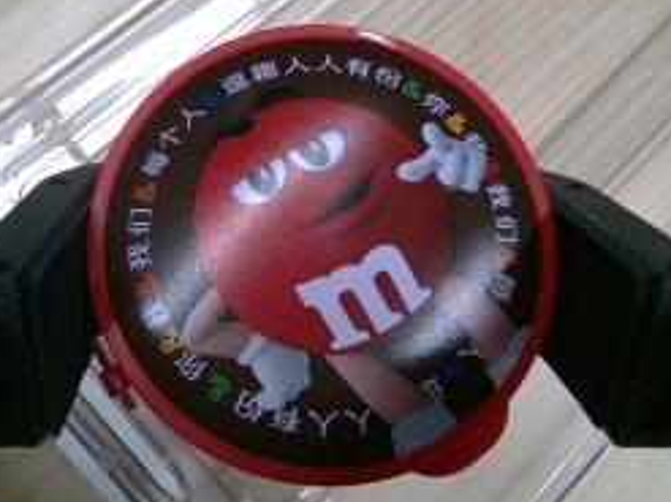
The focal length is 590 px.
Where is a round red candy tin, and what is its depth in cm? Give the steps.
Position in the image: (321, 237)
Edge pixels: (91, 255), (552, 255)
Size in the image = 552 - 91 = 461 px
Physical size ≈ 5.6 cm
Distance = focal length * physical size / size in the image = 590 * 5.6 / 461 = 7.2 cm
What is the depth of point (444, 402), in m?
0.066
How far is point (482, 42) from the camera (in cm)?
20.5
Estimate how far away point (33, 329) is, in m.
0.068
